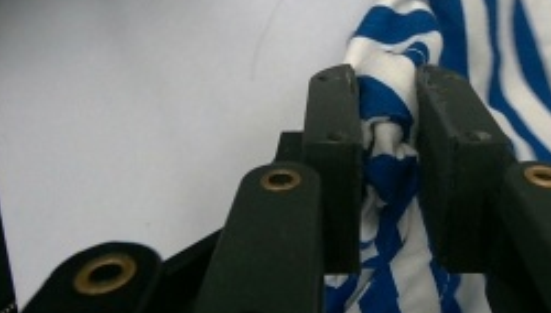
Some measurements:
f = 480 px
how far away is the striped fabric @ (384, 111) from the camera in this shot
Tell me briefly.
The striped fabric @ (384, 111) is at a depth of 10.4cm.

Could you figure out which of the point at (472, 142) and the point at (1, 18) is farther away? Use a full sentence.
Comparing the point at (472, 142) with the point at (1, 18), the object at greater depth is the point at (1, 18).

How much is the distance from the striped fabric @ (384, 111) to the point at (232, 120)? Use a full sentence.
A string stretched from the striped fabric @ (384, 111) to the point at (232, 120) would measure 12.1cm.

The point at (84, 206) is how far from the camera? Tell me briefly.
From the lens, the point at (84, 206) is about 23.6cm away.

Less than 10cm from the camera: is that where the point at (296, 87) is?
no

Say the depth of the point at (7, 36). Tell me briefly.
The point at (7, 36) lies at roughly 30.4cm from the camera.

From this vantage point, how far off is the point at (353, 305)? Use a full sentence.
Looking through the camera, the point at (353, 305) is about 12.3cm away.

